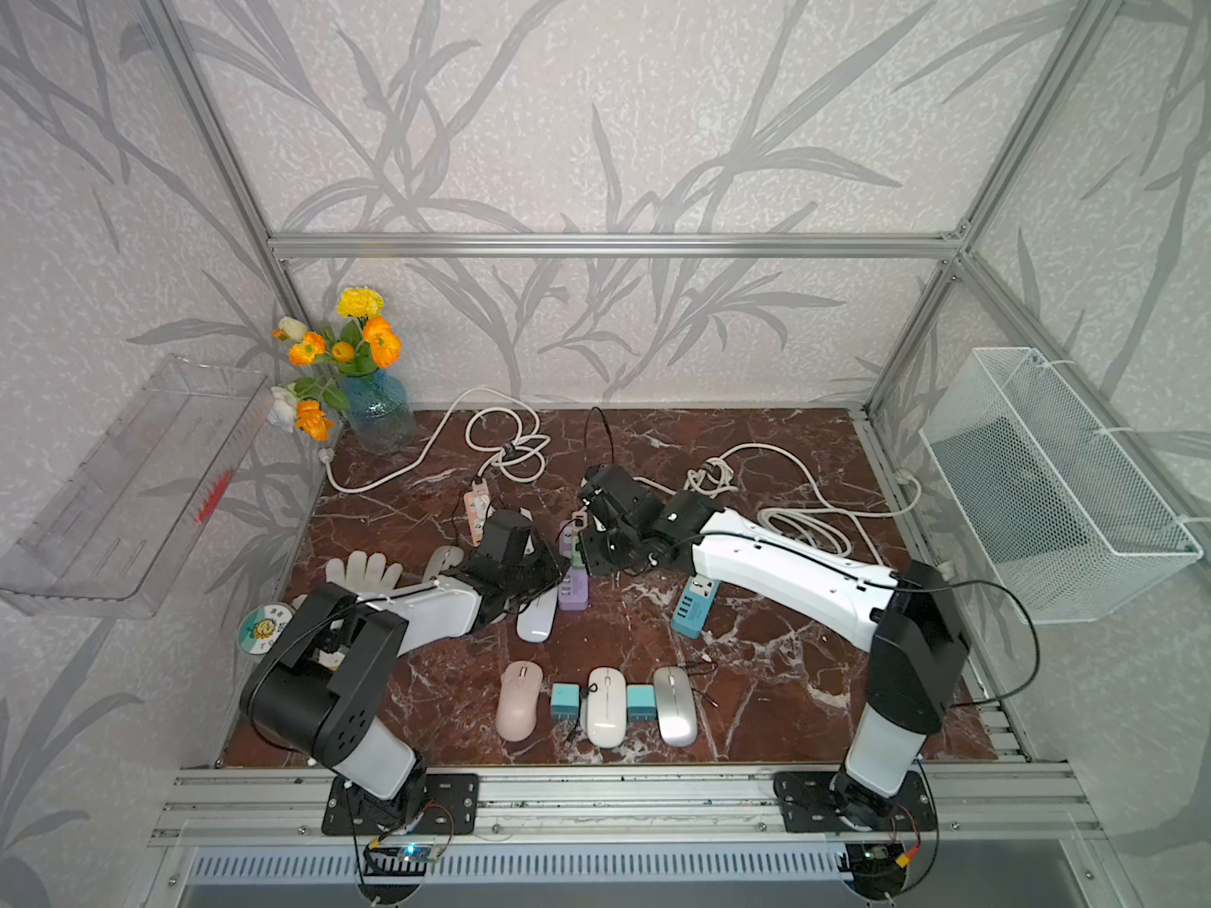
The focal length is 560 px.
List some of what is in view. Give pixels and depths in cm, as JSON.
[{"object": "silver wireless mouse", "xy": [674, 692], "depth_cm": 82.7}, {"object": "short black usb cable", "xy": [704, 656], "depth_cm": 88.4}, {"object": "pink wireless mouse", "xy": [521, 682], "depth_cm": 82.8}, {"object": "orange yellow artificial flowers", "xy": [362, 341], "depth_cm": 80.8}, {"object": "grey wireless mouse", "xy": [443, 555], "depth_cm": 97.5}, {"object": "blue glass vase", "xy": [382, 421], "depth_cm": 108.5}]
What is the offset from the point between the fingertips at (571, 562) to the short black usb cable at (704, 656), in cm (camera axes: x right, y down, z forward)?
21.3, 14.0, -4.6
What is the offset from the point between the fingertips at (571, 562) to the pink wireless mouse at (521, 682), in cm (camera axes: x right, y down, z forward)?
-7.2, 15.8, -10.2
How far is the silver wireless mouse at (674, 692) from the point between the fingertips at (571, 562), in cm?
25.5
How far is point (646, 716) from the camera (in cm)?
80.7
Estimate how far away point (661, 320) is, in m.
1.12
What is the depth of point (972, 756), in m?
0.80
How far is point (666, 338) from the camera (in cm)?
114.5
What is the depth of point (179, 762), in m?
0.78
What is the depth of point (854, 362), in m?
1.19
